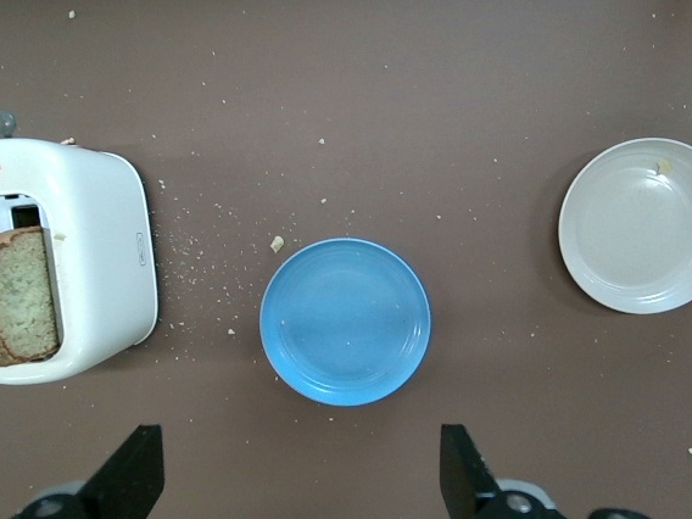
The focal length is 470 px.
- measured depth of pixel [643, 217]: 21.5 in
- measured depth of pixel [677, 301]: 21.5 in
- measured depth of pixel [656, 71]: 21.3 in
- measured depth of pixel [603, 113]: 21.5 in
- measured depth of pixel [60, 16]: 21.3 in
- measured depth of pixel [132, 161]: 21.8 in
